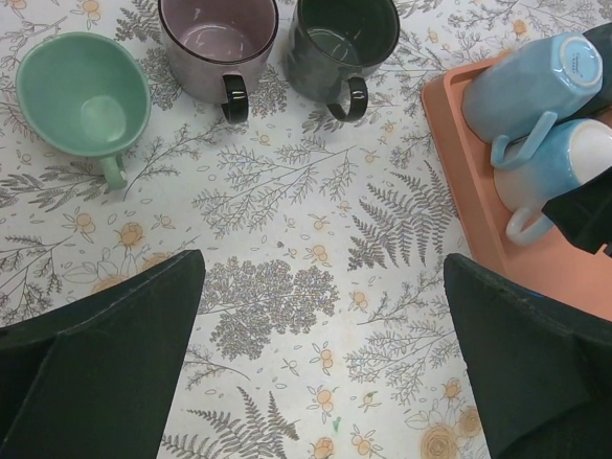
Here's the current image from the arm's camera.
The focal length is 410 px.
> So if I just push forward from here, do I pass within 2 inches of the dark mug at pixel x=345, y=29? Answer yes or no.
no
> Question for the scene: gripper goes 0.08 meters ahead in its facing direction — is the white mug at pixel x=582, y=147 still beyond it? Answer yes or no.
yes
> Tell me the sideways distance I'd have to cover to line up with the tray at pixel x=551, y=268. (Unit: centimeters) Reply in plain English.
For the fingers to line up with the tray at pixel x=551, y=268, the hand should shift 25 centimeters to the right.
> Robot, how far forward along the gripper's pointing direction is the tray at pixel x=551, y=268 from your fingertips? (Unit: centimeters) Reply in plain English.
The approach-axis offset between the TCP and the tray at pixel x=551, y=268 is 16 centimeters.
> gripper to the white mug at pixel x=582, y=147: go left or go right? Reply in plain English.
Compared with the jaws, the white mug at pixel x=582, y=147 is off to the right.
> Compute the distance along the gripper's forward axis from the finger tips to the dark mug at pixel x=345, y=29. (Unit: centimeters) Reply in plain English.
The axial distance from the jaws to the dark mug at pixel x=345, y=29 is 32 centimeters.
